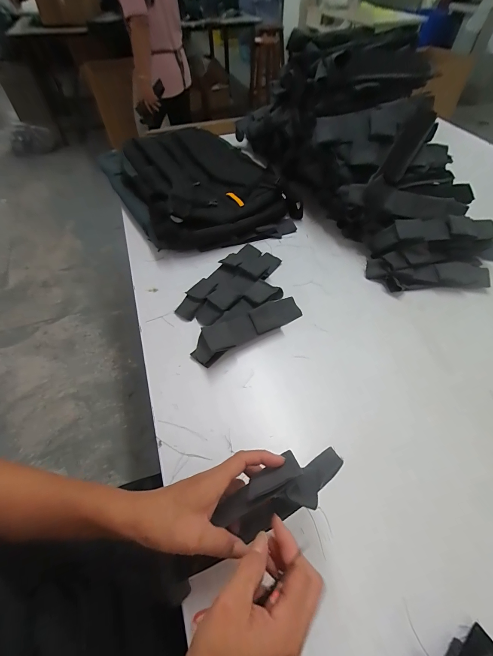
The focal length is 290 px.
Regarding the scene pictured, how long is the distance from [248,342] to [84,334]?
55.70 inches

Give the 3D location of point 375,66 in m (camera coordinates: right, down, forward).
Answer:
(0.236, -0.479, 0.539)

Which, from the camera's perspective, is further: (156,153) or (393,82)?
(156,153)

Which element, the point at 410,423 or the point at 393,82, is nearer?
the point at 410,423

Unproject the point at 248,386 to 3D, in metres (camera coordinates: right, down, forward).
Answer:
(0.003, 0.092, 0.463)

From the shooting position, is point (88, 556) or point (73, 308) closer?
point (88, 556)

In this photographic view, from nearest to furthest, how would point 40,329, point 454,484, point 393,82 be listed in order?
point 454,484
point 393,82
point 40,329

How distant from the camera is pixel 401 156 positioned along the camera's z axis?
1.857ft

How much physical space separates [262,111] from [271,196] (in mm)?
363

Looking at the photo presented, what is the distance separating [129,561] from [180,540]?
181mm

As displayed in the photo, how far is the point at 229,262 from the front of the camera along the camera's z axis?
1.949 ft

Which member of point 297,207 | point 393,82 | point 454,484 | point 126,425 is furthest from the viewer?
point 126,425

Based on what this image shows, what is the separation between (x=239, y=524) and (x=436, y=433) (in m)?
0.35

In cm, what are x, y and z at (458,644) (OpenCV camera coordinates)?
(20.6, 30.8, 28.7)

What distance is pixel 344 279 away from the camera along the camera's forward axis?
611 mm

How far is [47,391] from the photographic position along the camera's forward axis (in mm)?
1406

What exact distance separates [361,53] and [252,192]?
306mm

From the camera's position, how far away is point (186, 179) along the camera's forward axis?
74.8 cm

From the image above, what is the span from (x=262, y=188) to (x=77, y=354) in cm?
132.3

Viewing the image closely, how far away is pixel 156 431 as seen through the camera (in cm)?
41.8

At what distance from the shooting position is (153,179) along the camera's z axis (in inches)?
28.42

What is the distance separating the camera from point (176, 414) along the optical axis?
0.44 m

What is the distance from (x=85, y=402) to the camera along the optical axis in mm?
1327
